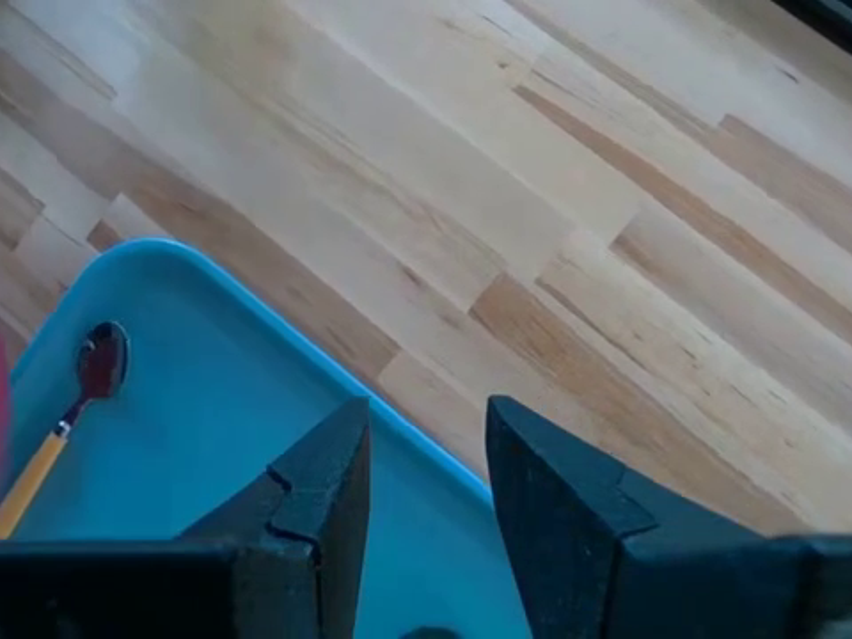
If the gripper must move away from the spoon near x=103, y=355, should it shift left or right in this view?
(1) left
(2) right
2

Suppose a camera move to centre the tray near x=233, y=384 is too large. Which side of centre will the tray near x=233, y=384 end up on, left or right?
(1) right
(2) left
1

